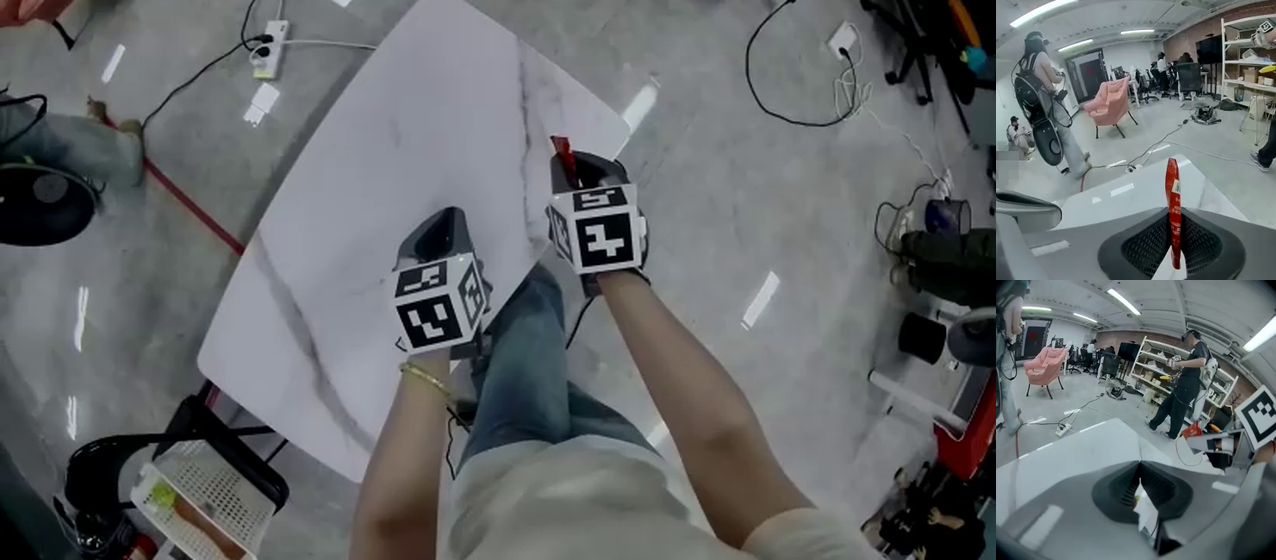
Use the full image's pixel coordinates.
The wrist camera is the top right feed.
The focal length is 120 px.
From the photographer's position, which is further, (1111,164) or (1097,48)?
(1097,48)

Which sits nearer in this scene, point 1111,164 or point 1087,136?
point 1111,164

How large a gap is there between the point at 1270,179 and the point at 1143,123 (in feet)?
6.805

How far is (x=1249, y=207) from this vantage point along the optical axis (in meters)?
0.486

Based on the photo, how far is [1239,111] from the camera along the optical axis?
1.728 meters

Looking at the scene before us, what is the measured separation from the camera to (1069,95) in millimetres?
5108

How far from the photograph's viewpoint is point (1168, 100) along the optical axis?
3433mm

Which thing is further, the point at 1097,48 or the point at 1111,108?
the point at 1097,48

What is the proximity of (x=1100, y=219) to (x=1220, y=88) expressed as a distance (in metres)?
3.837

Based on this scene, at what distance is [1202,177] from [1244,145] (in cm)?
111.5

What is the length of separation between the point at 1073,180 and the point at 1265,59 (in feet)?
10.968

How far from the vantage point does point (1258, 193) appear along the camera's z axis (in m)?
0.523

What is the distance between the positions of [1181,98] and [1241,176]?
2.832 m

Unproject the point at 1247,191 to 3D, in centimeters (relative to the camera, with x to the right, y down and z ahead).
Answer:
(80.6, 39.3, 58.0)

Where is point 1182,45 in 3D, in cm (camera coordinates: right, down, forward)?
(156.5, -380.0, 383.8)

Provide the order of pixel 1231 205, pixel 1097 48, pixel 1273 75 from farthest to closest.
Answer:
1. pixel 1097 48
2. pixel 1273 75
3. pixel 1231 205

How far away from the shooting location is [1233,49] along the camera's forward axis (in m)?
1.902

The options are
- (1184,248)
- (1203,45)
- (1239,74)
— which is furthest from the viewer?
(1203,45)

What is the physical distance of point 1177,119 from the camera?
2.017 meters

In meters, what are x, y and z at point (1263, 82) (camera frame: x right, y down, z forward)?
(2.110, -1.104, 1.197)

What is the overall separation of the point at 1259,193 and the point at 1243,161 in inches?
15.30

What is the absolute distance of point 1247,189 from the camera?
0.595 meters

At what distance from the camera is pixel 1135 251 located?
66mm
